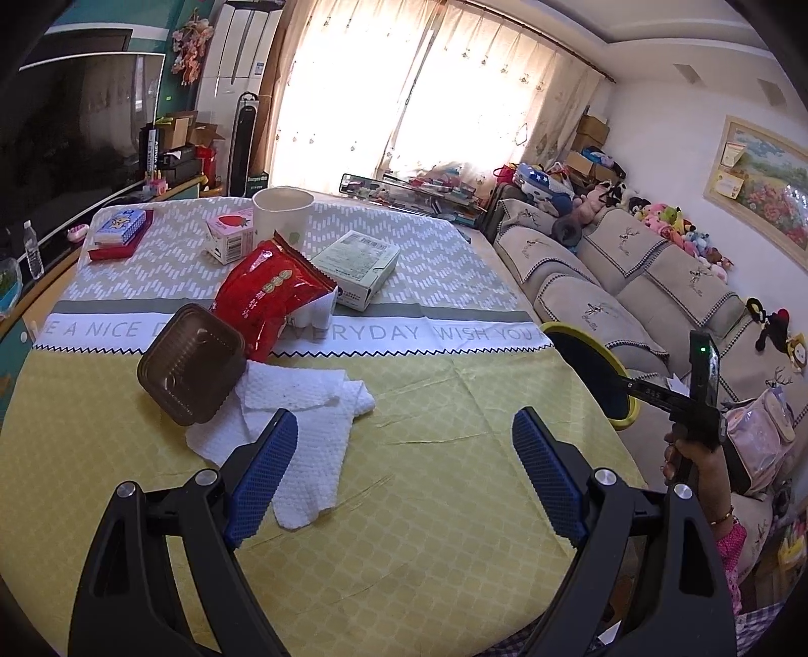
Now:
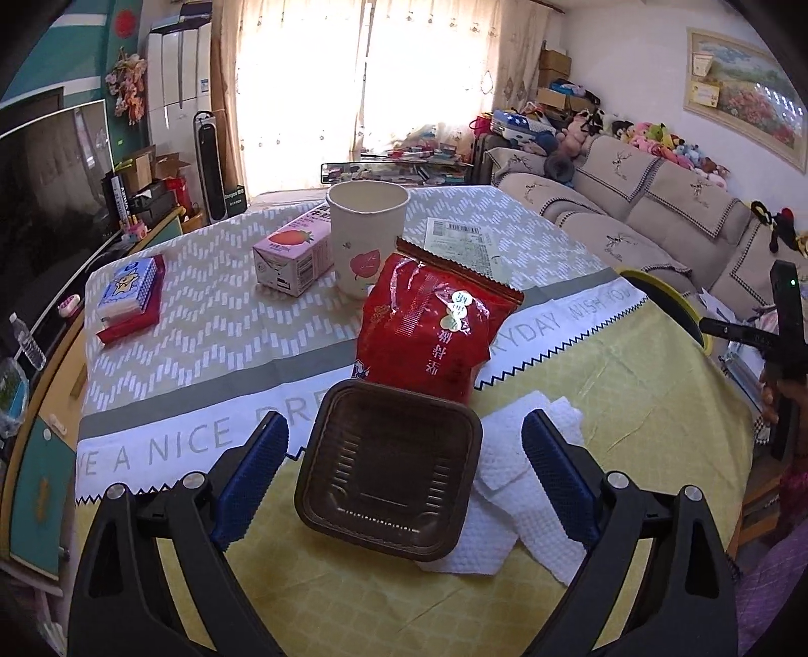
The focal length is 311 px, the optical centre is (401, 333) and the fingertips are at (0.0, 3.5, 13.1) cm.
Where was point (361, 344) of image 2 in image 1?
[220, 291]
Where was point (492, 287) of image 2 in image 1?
[316, 274]
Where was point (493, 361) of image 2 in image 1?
[328, 342]
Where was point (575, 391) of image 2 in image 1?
[389, 388]
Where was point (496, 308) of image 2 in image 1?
[311, 288]
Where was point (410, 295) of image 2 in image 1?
[258, 267]
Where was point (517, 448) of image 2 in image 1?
[287, 393]
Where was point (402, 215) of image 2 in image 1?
[305, 219]
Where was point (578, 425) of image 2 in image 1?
[356, 404]
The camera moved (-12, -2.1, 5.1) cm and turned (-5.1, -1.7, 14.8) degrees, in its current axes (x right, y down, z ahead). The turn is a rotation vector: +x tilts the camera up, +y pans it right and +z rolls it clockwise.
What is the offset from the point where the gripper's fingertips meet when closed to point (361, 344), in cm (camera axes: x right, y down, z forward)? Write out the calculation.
Match in image 1: (220, 291)
Lens distortion: too large to triangulate
Depth ≈ 16.1 cm
Right of the camera = (x - centre x) * depth / focal length = (361 - 401) * 16.1 / 311 = -2.1 cm
Down from the camera = (y - centre y) * depth / focal length = (344 - 333) * 16.1 / 311 = 0.6 cm
Offset = (right, down, depth) - fingertips = (-2.1, 0.6, 16.1) - (0.0, 3.5, 13.1) = (-2.1, -2.9, 3.0) cm
Between the fingers? no
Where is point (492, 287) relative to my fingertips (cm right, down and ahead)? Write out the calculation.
Match in image 1: (316, 274)
Lens distortion: small
Corrected for the turn = (316, 274) rotated by (5.1, 1.7, -14.8) degrees = (308, 269)
Shift in x = 308 - 492 = -184 px
Pixels from centre = 308 - 401 = -93 px
Depth = (focal length * move right - pixels from centre * move ahead) / shift = (311 * (-12) - (-93) * 5.1) / (-184) = (-3732 - (-474.3)) / (-184) = -3257.7 / (-184) = 17.7 cm
Right of the camera ≈ 5.4 cm
Down from the camera ≈ -2.7 cm
Offset = (right, down, depth) - fingertips = (5.4, -2.7, 17.7) - (0.0, 3.5, 13.1) = (5.4, -6.2, 4.6) cm
Between the fingers? no
